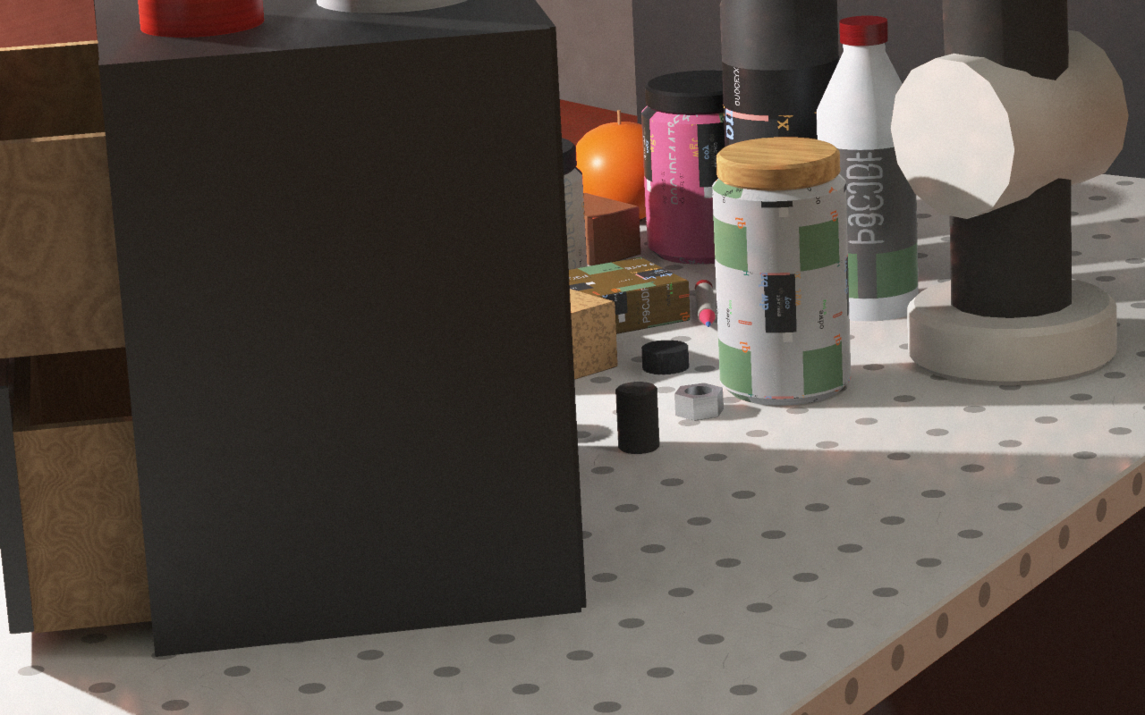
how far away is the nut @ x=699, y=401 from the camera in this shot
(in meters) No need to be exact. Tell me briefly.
It's 1.9 m away.
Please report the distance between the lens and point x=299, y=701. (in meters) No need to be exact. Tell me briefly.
Its depth is about 1.5 m.
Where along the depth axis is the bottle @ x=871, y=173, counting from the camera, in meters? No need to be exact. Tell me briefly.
Approximately 2.1 m.
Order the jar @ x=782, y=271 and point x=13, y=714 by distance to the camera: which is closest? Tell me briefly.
It looks like point x=13, y=714 is nearer.
